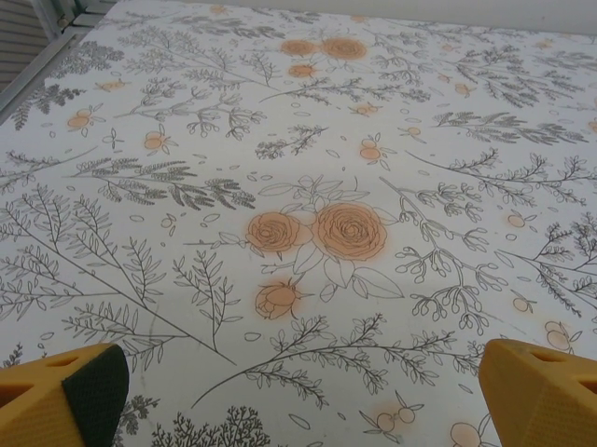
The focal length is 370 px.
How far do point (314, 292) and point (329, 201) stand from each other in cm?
5.9

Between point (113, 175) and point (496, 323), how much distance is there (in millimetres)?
219

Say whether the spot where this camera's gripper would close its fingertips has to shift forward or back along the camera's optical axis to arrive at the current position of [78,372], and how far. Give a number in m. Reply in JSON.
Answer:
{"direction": "back", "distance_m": 0.017}

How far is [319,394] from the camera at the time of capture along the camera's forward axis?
0.482ft

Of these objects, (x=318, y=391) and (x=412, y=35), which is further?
(x=412, y=35)

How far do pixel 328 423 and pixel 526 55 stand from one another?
1.185ft

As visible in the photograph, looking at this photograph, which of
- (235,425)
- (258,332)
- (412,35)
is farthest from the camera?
(412,35)

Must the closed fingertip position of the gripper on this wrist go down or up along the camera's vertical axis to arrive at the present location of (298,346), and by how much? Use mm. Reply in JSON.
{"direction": "down", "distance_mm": 18}

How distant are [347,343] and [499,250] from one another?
0.10 metres

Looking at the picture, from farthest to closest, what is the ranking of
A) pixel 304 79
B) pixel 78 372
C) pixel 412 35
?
1. pixel 412 35
2. pixel 304 79
3. pixel 78 372

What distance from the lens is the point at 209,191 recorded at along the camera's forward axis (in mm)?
211

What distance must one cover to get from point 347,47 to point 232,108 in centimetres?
13.5

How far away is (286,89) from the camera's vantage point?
0.917 feet

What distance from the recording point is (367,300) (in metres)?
0.17

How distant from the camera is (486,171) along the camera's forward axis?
0.763 feet

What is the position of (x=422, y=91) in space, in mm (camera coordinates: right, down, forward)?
(100, -104, 286)

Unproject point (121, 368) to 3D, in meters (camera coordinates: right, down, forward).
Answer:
(-0.044, 0.037, 0.093)

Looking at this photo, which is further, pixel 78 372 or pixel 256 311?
pixel 256 311

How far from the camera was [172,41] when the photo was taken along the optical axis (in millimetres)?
318

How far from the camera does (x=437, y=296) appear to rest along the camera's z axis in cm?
17.6

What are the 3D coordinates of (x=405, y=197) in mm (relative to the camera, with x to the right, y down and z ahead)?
(65, -15, 215)

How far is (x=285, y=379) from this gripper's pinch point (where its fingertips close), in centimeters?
6.4

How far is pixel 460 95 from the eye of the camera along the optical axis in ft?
0.94

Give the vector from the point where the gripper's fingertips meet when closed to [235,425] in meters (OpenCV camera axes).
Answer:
(-0.024, 0.042, 0.045)

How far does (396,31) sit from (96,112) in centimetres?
27.7

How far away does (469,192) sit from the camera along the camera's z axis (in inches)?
8.68
